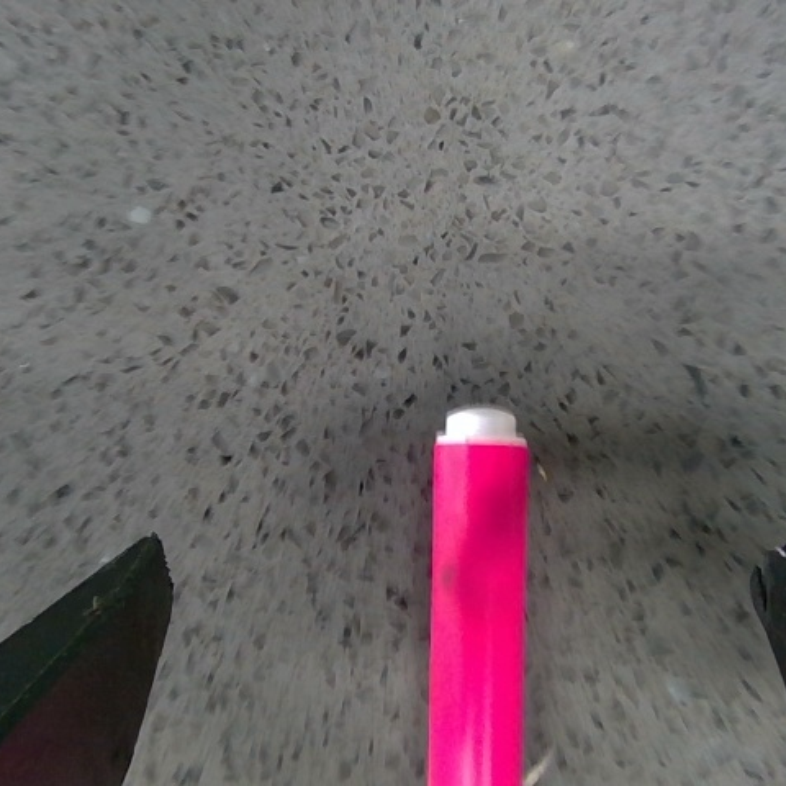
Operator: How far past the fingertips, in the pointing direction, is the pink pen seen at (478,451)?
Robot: Something like 0.017 m.
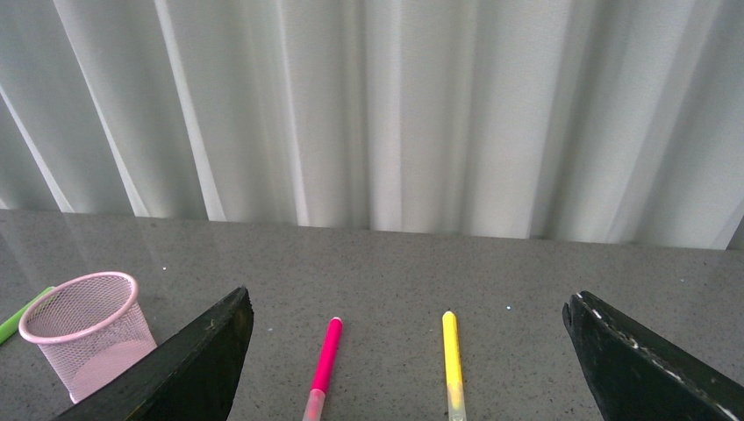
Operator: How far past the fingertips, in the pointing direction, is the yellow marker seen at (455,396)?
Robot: Something like 0.180 m.
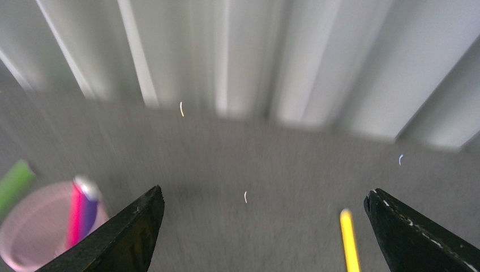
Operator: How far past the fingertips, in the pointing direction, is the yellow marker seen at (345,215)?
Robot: Something like 0.218 m.
